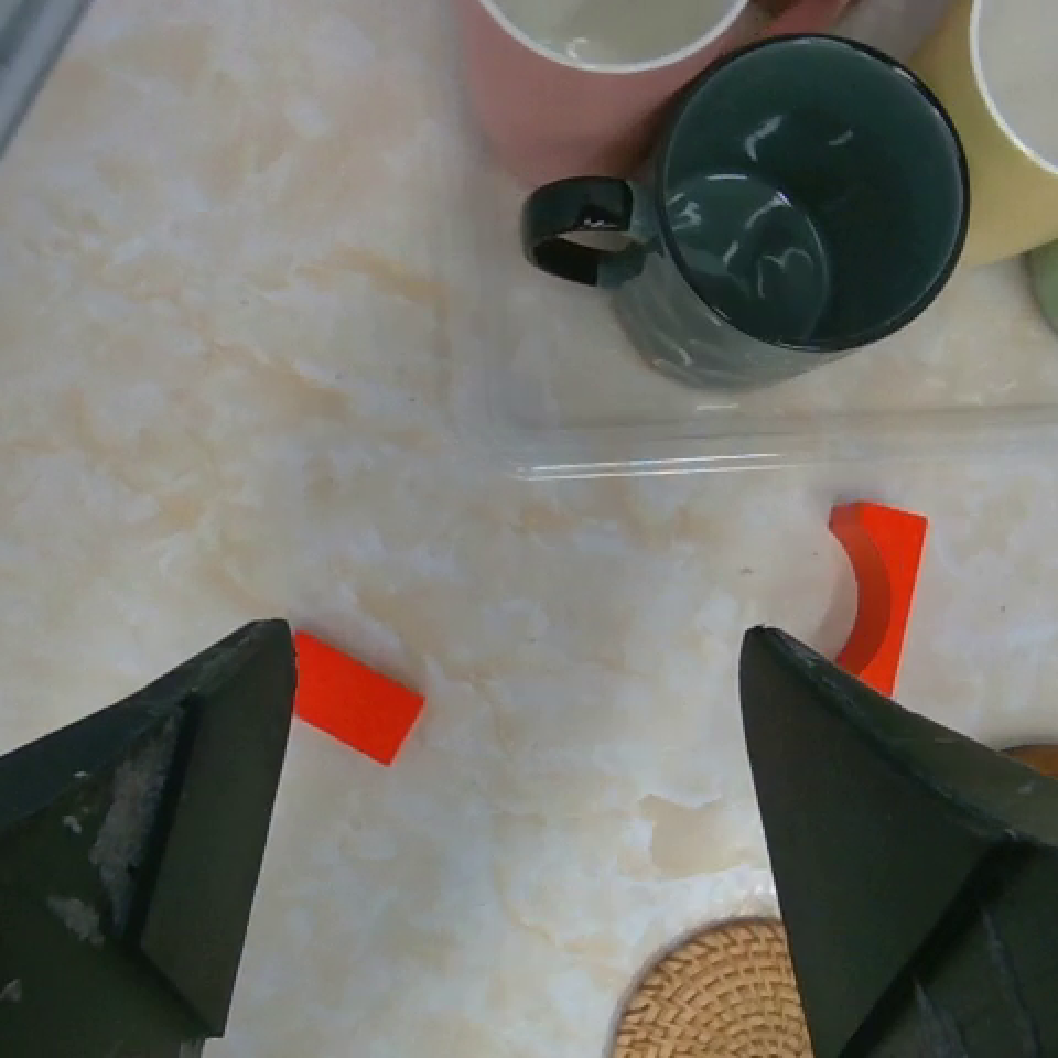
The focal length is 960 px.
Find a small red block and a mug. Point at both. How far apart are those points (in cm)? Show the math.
Small red block: at (353, 704), depth ≈ 31.8 cm
Mug: at (787, 221), depth ≈ 33.8 cm
Offset across the image ≈ 22.6 cm
Depth offset = 33.8 − 31.8 = 2.0 cm
Total distance = √(offset across the image² + depth offset²) = √(22.6² + 2.0²) = 22.7 cm
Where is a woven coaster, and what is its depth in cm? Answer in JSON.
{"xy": [710, 1008], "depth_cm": 32.7}
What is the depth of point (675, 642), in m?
0.340
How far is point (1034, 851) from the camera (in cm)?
6.5
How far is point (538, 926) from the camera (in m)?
0.330
